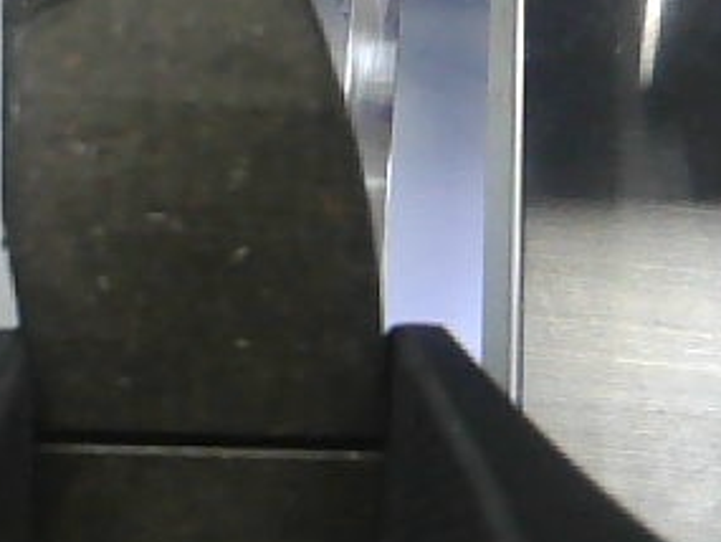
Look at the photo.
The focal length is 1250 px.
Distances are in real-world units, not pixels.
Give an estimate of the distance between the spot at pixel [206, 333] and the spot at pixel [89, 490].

1.8 centimeters

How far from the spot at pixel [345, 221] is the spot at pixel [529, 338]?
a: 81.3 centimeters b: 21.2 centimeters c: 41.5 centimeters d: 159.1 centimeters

b

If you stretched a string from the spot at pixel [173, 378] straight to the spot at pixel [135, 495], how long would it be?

1.2 centimeters

